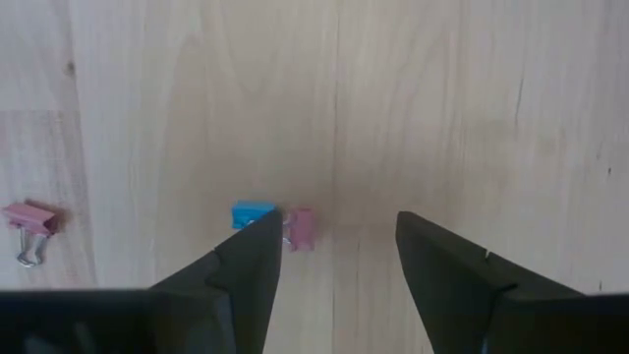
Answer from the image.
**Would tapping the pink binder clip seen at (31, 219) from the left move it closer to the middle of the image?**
Yes.

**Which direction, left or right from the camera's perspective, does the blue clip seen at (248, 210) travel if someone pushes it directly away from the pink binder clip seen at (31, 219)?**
Right.

